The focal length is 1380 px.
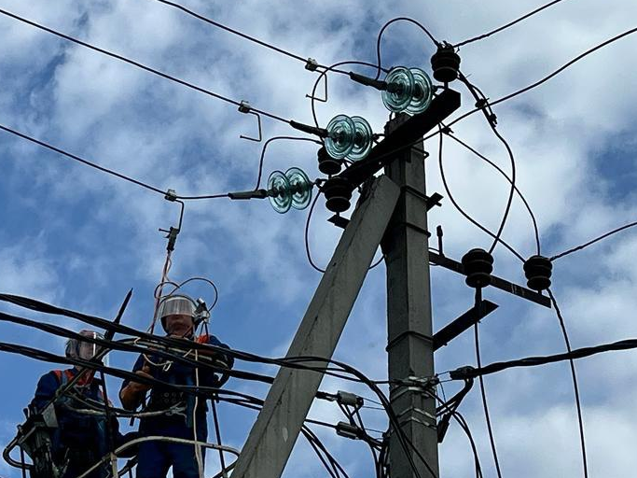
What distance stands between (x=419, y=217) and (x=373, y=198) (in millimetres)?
355

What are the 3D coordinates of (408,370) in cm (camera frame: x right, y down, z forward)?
(57, 83, 879)

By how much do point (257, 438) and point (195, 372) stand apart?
2.42m

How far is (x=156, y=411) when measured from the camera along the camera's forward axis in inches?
420

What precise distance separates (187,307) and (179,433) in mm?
1089

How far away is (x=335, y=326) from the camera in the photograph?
8.82 metres

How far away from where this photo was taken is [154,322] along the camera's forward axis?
1117cm

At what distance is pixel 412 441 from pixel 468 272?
137 cm

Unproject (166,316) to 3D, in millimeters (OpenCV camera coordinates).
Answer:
(-1219, 617, 11084)

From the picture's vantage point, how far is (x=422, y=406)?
343 inches

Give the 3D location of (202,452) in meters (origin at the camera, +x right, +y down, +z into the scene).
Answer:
(-0.88, 1.62, 10.49)

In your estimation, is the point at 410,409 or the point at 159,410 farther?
the point at 159,410

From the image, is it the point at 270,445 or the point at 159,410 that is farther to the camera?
the point at 159,410

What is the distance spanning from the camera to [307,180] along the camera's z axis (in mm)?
10153

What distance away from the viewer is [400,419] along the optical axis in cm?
869

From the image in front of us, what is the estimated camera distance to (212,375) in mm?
10498

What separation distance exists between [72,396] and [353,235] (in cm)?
321

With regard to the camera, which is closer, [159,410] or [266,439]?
[266,439]

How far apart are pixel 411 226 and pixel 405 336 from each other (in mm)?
830

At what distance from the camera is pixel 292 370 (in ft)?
27.9

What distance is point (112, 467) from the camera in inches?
416
